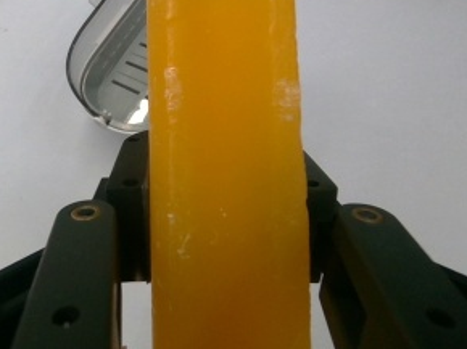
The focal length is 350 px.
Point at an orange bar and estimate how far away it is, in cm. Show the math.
Location: (229, 224)
Opposite edges: (149, 169), (302, 167)
Size in the image = √((302 - 149)² + (169 - 167)²) = 153 px
Real size ≈ 3.4 cm
Distance from the camera = focal length × real size / size in the image = 350 × 3.4 / 153 = 7.8 cm
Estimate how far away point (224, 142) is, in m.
0.076
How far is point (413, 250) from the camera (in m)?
0.065
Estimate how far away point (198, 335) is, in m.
0.072
